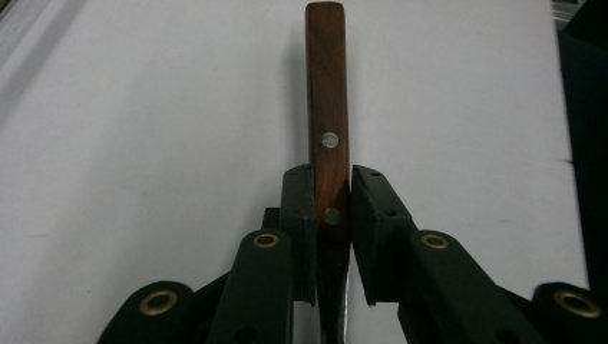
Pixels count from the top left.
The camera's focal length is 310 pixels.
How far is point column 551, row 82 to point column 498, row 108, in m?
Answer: approximately 0.033 m
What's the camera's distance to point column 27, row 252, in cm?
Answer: approximately 11.1 cm
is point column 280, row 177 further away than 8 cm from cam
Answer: yes
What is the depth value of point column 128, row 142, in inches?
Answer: approximately 5.0 in
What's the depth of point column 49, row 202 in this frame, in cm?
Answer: approximately 11.7 cm
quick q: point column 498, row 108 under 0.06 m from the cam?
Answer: no
